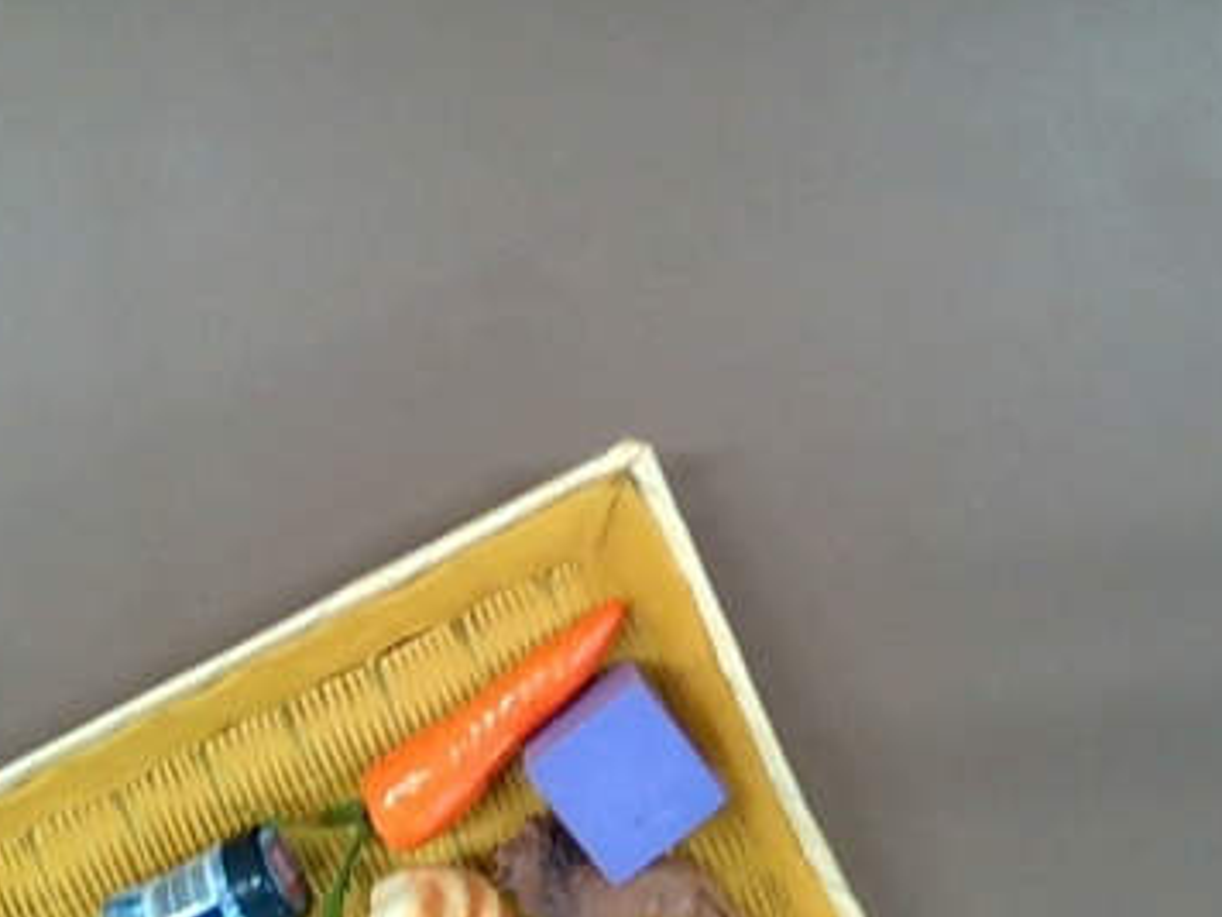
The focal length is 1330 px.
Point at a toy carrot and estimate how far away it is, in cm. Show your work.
Position in the image: (430, 777)
Edge pixels: (343, 863), (601, 605)
Size in the image = √((601 − 343)² + (863 − 605)²) = 365 px
Real size ≈ 16.1 cm
Depth = focal length × real size / size in the image = 1330 × 16.1 / 365 = 58.7 cm
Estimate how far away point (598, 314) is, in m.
0.567
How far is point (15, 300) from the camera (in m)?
0.566
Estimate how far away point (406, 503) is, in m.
0.579
